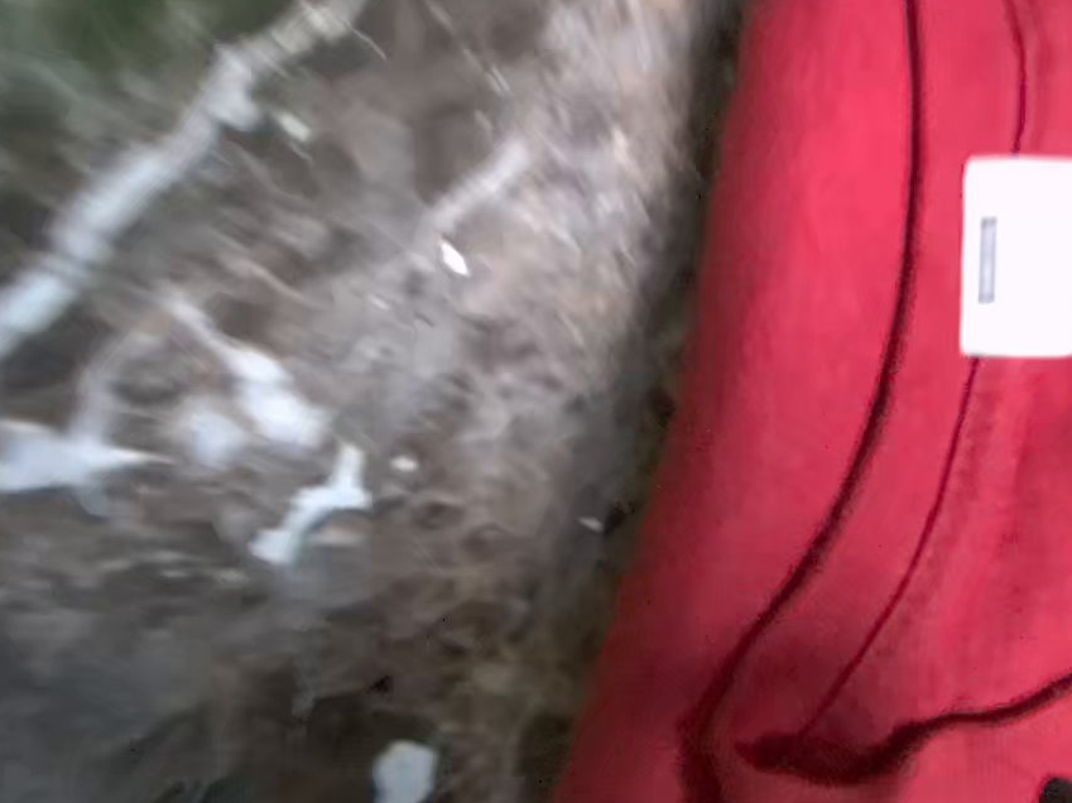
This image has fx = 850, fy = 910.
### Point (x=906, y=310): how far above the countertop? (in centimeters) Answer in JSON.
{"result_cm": 2.1}

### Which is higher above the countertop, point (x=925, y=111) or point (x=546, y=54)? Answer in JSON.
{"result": "point (x=925, y=111)"}

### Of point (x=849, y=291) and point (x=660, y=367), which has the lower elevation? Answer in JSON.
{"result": "point (x=660, y=367)"}

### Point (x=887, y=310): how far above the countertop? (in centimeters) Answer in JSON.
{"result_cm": 2.1}

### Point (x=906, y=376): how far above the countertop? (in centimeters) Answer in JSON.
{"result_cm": 2.1}

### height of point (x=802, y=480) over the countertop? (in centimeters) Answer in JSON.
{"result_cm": 2.0}

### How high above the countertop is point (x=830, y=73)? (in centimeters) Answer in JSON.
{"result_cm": 2.1}

